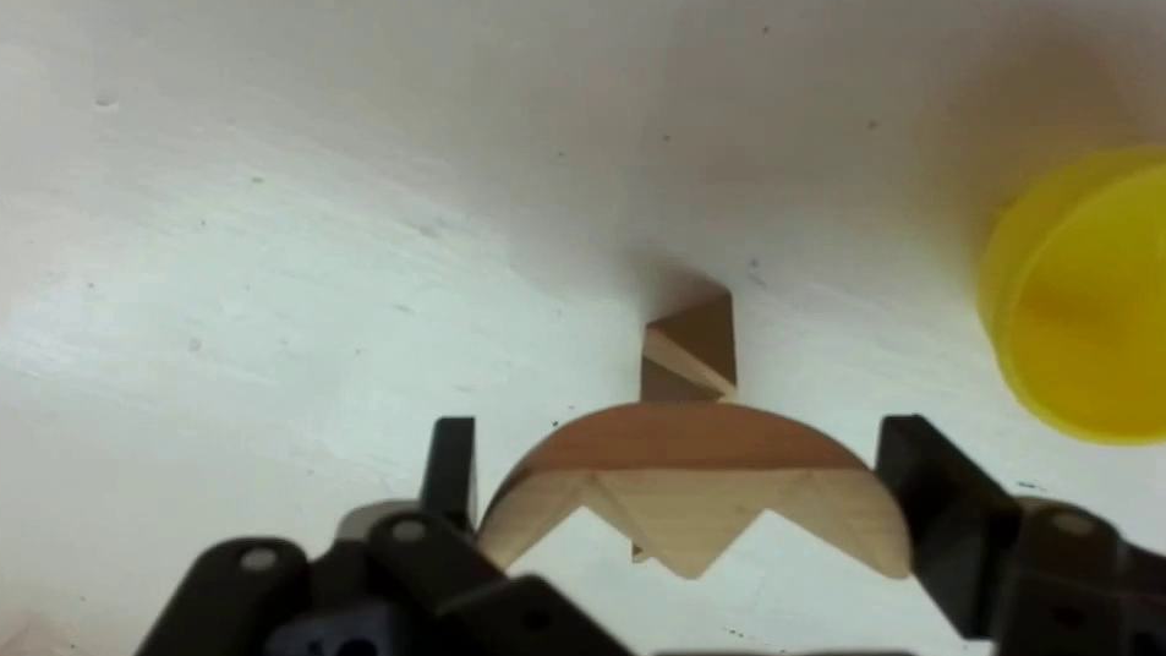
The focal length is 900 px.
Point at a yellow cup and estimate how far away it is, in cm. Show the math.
Location: (1138, 260)
Opposite edges: (1135, 148), (1135, 443)
Size in pixels = 443 - 148 = 295 px
Physical size ≈ 5.6 cm
Depth = focal length × physical size / size in pixels = 900 × 5.6 / 295 = 17.1 cm
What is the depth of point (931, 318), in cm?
20.9
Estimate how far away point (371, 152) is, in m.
0.21
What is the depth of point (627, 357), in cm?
22.1
